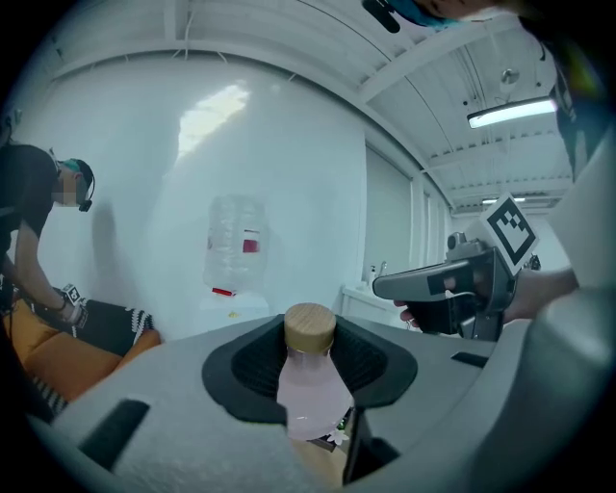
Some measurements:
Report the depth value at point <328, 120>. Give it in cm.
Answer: approx. 118.8 cm
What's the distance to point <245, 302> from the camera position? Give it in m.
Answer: approx. 0.609 m
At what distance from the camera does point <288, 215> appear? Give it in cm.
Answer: approx. 100.8 cm
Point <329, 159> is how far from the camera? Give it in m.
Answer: approx. 1.186 m
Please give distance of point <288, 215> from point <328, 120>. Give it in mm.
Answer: approx. 1102 mm
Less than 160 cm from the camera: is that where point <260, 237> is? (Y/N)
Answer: Y
